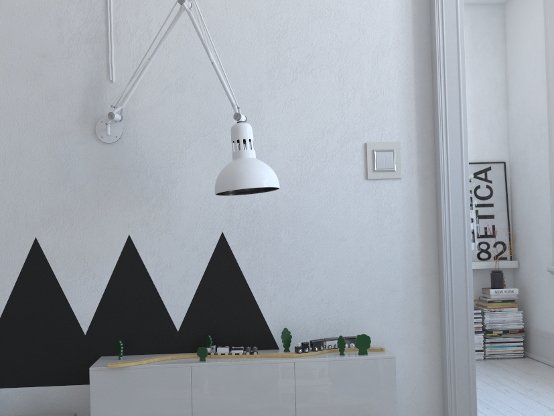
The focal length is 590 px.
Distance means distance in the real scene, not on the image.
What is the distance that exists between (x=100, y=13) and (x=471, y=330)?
5.52ft

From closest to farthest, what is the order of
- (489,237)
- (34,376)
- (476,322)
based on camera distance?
(34,376) → (476,322) → (489,237)

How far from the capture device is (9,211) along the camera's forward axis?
1.99 metres

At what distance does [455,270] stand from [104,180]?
1.25m

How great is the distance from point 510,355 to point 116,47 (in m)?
3.98

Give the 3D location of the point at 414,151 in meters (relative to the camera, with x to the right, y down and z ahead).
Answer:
(0.48, -0.20, 2.12)

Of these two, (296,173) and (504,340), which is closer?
(296,173)

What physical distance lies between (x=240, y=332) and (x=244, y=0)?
45.4 inches

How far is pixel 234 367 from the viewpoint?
185cm

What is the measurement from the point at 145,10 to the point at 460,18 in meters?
1.09

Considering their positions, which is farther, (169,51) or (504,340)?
(504,340)

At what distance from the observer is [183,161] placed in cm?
205

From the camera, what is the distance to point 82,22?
2.04 metres

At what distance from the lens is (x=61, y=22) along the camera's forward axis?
2037 mm

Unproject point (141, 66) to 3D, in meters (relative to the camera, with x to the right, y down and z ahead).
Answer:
(-0.47, -0.49, 2.05)

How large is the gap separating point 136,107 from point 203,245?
53 cm

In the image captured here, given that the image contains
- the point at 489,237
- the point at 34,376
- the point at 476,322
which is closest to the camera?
the point at 34,376

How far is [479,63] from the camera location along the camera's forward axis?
5122mm

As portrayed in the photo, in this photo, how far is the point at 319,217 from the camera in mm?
2080

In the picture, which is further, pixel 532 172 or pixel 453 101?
pixel 532 172

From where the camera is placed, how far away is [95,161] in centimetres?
202

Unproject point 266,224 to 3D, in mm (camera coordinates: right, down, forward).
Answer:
(-38, 57, 2063)

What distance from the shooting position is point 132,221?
2.02 meters
